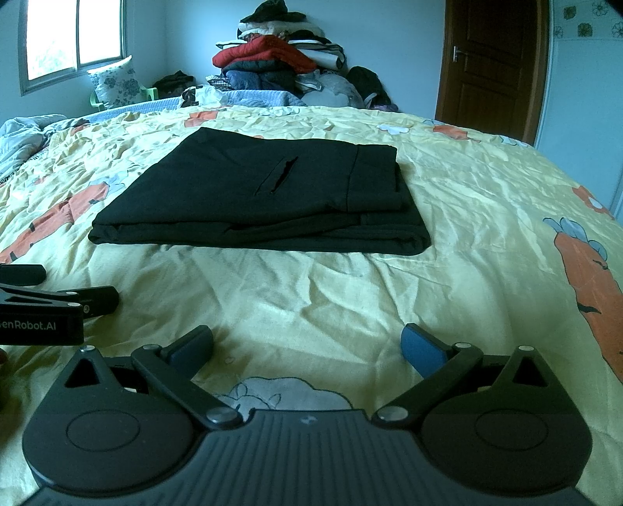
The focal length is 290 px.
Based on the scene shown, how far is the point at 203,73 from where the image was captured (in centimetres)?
225.4

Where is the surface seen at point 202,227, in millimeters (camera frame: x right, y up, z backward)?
(-79, 25, -198)

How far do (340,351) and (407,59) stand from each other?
2465 mm

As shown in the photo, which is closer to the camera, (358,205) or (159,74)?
(358,205)

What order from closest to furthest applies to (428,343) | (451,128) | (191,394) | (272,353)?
(191,394)
(428,343)
(272,353)
(451,128)

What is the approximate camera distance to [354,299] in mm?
163

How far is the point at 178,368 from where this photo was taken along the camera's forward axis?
3.57 inches

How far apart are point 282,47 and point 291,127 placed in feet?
5.059

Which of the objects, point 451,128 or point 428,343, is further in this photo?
point 451,128

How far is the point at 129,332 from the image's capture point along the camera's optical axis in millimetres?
139

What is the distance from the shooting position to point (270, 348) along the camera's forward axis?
5.40 inches

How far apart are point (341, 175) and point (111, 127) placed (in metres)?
0.732

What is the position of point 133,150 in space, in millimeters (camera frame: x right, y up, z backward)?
(-320, 200, -421)

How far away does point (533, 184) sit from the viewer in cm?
32.5

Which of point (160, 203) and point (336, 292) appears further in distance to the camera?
point (160, 203)

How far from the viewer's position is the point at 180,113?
0.658 meters

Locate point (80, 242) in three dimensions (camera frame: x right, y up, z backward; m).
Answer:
(-0.218, 0.019, -0.208)

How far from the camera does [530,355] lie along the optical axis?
0.069 meters

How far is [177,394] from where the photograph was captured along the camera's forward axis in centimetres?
6.0

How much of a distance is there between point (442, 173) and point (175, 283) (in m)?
0.313

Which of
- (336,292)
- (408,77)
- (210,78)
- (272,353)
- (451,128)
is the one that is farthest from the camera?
(408,77)

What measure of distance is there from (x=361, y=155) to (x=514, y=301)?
7.87 inches

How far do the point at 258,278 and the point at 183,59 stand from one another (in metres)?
3.131
